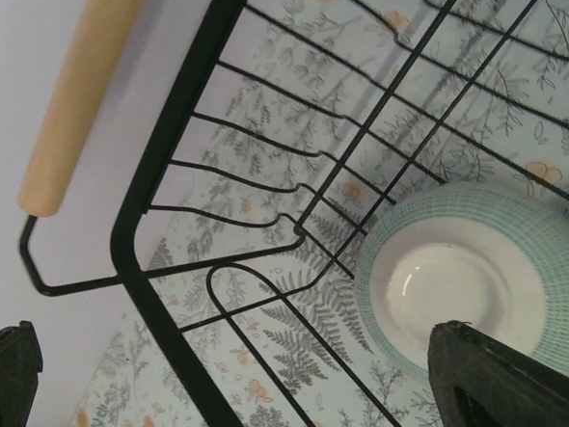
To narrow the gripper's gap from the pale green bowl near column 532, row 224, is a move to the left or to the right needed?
right

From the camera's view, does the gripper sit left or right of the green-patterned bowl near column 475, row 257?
left

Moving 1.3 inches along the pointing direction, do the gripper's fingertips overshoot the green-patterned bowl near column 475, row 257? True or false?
false

